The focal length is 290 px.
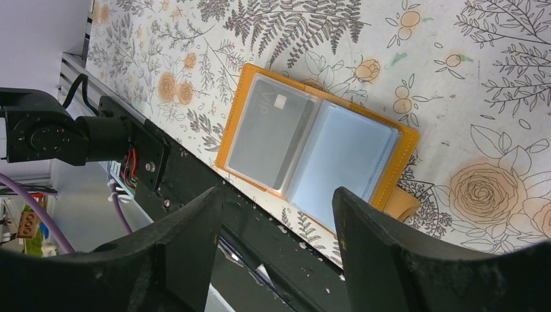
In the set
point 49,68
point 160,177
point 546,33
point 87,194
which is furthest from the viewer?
point 49,68

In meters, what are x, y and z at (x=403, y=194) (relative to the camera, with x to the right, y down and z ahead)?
(0.093, 0.028, 0.211)

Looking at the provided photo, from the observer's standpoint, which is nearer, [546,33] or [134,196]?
[546,33]

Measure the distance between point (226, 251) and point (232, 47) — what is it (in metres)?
0.219

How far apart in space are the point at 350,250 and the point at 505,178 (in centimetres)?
13.2

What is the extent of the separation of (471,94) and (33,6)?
0.698 metres

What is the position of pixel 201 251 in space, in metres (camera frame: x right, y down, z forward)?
(-0.028, 0.035, 0.109)

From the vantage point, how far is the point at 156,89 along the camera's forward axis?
0.398m

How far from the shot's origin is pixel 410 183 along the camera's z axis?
21.0cm

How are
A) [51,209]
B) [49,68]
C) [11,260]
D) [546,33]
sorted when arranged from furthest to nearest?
1. [51,209]
2. [49,68]
3. [546,33]
4. [11,260]

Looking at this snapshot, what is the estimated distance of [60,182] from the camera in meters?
0.632

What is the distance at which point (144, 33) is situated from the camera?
1.347 feet

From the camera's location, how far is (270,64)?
0.281 m

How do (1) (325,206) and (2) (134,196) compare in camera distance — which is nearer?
(1) (325,206)

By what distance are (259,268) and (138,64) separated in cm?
33.2

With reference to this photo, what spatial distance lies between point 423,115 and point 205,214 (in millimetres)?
165

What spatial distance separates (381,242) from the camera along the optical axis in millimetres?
80

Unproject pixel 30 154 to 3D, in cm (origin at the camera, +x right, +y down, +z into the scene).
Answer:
(-27.3, -0.1, 32.7)

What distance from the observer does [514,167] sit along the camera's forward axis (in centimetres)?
17.4

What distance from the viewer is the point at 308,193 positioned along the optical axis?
0.810 ft

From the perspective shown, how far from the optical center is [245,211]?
0.309 meters

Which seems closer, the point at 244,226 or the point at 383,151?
the point at 383,151

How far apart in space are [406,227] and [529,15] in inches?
6.57
